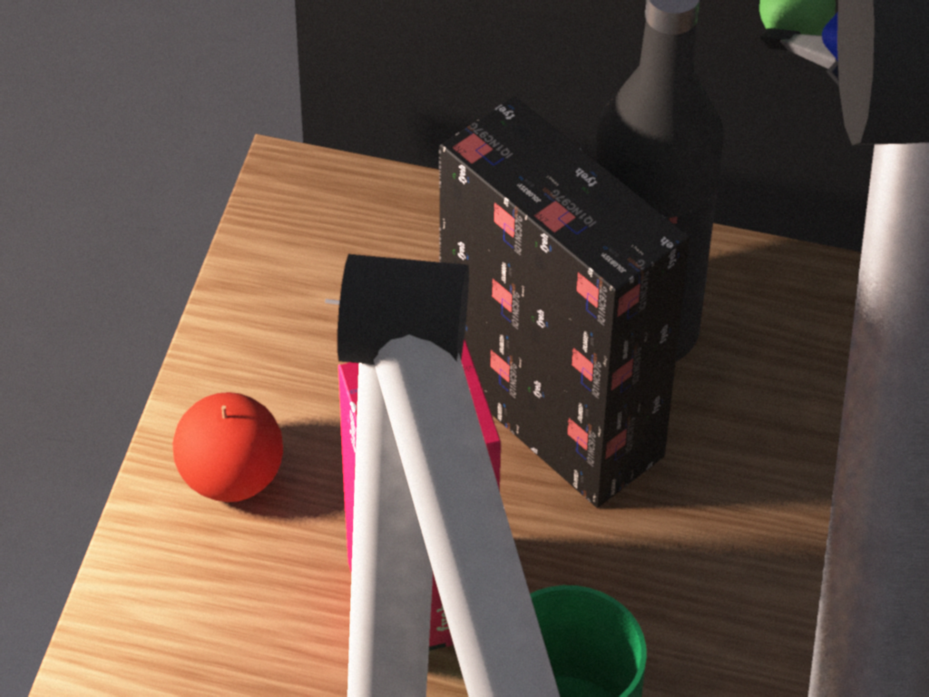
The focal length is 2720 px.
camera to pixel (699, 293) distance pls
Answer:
Somewhere near 1.72 m.
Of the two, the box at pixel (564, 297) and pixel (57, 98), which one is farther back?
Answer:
Pixel (57, 98) is further.
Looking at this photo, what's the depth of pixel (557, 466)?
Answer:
Looks like 1.70 m.
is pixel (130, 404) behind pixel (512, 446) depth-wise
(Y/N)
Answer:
Y
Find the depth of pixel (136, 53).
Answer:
3.14 m, roughly.
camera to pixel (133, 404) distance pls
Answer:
2.83 m, roughly.
